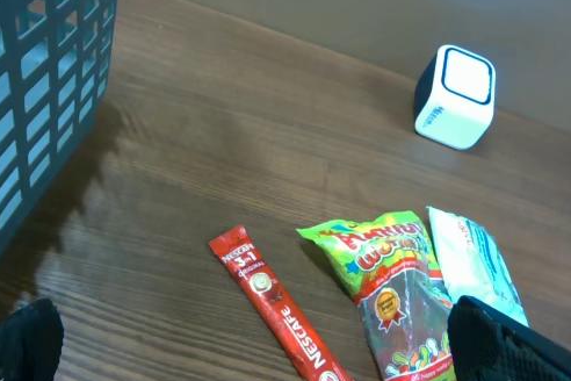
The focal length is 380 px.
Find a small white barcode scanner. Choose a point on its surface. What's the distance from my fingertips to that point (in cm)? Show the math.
Where the fingertips would meet: pixel (253, 318), depth ~ 9.5 cm
Small white barcode scanner: pixel (456, 86), depth ~ 49.6 cm
Ahead = object depth - fingertip depth = 49.6 - 9.5 = 40.1 cm
Right of the fingertips ~ 26.5 cm
Down from the fingertips ~ -16.5 cm
Distance = sqrt(ahead**2 + right**2 + down**2) = sqrt(40.1**2 + 26.5**2 + (-16.5)**2) = 50.8 cm
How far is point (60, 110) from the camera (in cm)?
25.5
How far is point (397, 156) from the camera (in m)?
0.475
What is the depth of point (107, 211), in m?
0.314
